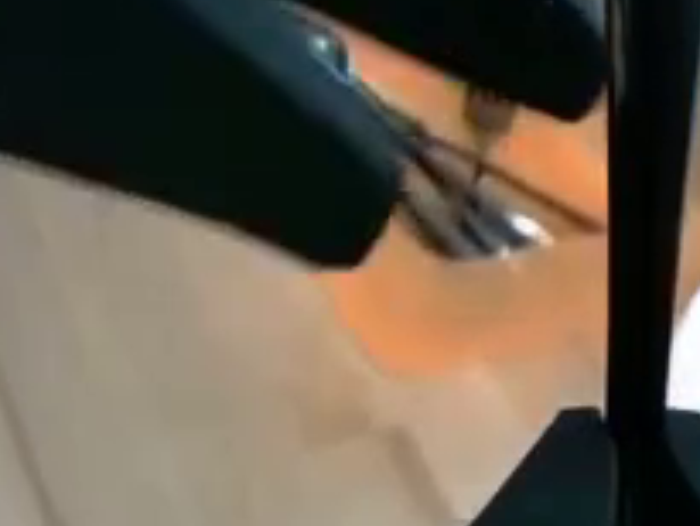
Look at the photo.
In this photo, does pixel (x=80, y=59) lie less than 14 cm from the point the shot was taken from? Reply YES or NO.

YES

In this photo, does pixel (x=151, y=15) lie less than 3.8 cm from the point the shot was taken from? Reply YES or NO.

NO

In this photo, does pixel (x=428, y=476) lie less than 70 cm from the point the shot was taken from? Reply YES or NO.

YES

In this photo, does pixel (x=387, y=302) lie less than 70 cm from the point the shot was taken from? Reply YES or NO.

YES

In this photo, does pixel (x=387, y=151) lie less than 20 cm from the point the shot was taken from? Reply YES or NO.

YES

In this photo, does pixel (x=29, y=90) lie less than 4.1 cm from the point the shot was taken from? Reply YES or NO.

NO

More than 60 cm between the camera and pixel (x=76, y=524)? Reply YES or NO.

NO

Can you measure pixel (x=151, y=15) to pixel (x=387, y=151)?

2.0 cm

